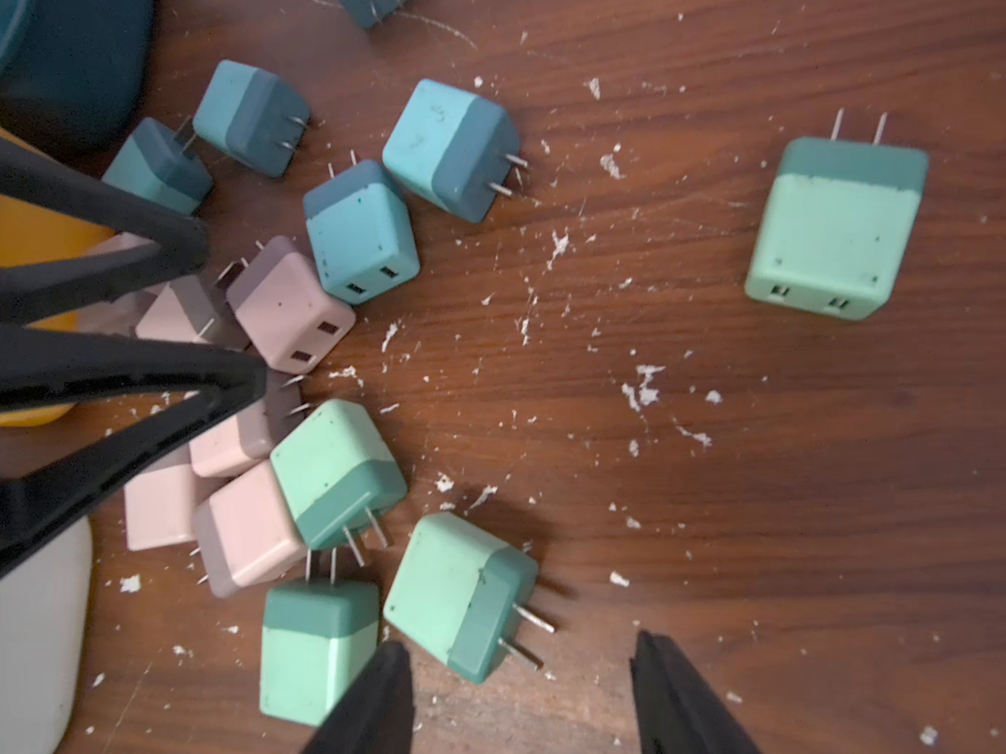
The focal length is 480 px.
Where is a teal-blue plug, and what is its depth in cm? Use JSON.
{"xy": [359, 228], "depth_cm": 22.2}
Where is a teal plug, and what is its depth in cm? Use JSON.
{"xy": [843, 202], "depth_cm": 16.0}
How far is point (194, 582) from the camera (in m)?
0.25
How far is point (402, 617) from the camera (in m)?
0.18
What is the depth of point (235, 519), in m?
0.21
